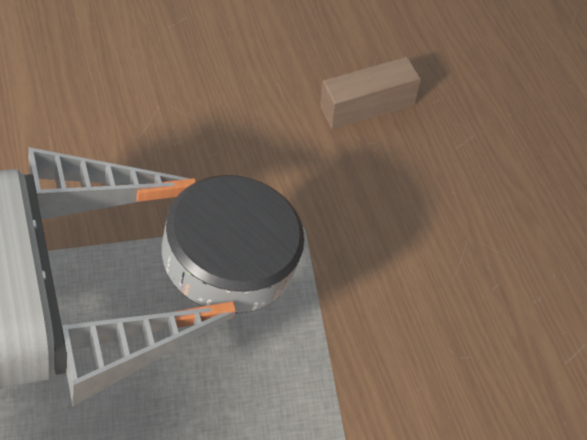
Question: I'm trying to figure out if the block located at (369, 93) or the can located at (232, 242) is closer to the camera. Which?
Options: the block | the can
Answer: the can

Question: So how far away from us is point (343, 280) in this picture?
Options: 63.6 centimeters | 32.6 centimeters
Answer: 63.6 centimeters

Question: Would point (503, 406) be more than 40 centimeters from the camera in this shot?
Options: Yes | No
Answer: Yes

